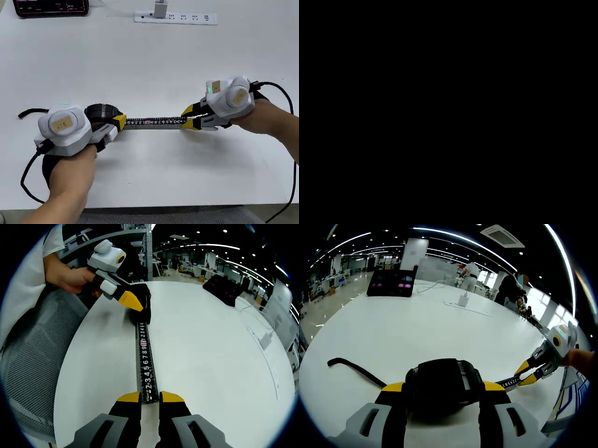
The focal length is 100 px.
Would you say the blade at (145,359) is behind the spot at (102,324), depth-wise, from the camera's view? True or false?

False.

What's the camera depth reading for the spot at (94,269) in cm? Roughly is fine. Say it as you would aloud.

Fifteen centimetres.

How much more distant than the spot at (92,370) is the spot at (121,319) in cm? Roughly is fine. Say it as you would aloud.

Ten centimetres.

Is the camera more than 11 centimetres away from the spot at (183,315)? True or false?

True.

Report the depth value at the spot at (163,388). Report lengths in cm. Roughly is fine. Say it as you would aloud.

Fourteen centimetres.

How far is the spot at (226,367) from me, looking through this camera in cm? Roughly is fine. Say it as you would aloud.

Fifteen centimetres.

